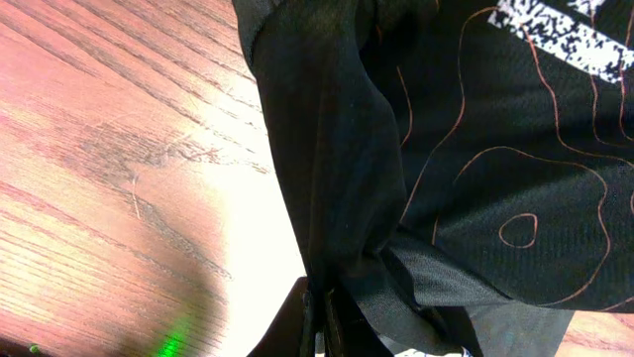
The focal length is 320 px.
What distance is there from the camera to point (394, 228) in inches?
5.15

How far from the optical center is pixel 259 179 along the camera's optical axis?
136mm

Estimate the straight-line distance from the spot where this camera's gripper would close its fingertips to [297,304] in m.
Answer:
0.022

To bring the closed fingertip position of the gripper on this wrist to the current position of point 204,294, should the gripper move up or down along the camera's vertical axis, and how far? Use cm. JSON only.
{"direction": "down", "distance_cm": 2.7}

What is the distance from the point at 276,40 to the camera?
0.105 m

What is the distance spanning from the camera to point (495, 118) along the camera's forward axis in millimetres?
113

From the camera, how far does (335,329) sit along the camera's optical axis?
0.065 meters

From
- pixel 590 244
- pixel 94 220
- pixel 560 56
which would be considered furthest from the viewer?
pixel 94 220

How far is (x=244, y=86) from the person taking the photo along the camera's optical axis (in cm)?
11.9

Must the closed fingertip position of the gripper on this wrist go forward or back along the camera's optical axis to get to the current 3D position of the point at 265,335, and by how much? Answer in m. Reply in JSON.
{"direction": "back", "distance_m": 0.033}

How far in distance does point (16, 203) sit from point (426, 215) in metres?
0.189

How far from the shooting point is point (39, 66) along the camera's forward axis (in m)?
0.121

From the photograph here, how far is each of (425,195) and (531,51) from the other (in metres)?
0.060

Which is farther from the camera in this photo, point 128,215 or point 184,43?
point 128,215

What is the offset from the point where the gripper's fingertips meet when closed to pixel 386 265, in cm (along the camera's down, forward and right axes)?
(0.2, 3.7, 2.9)

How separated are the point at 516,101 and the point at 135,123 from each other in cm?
14.4

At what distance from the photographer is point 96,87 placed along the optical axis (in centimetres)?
12.3

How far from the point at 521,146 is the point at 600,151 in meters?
0.027

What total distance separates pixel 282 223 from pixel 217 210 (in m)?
0.030

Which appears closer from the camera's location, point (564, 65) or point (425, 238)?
point (564, 65)

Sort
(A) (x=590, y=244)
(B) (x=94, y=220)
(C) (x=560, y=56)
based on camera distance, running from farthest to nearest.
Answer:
(B) (x=94, y=220) > (A) (x=590, y=244) > (C) (x=560, y=56)

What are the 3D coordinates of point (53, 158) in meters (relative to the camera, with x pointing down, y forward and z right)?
(-0.009, 0.139, -0.116)

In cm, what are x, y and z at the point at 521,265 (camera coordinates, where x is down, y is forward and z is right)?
(3.6, 13.5, 8.5)

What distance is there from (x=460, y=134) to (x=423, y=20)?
4.1 cm

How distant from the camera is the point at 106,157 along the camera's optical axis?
13.6 centimetres

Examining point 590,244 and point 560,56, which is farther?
point 590,244

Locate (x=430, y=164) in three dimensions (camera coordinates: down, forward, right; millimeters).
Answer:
(-6, 121, 42)
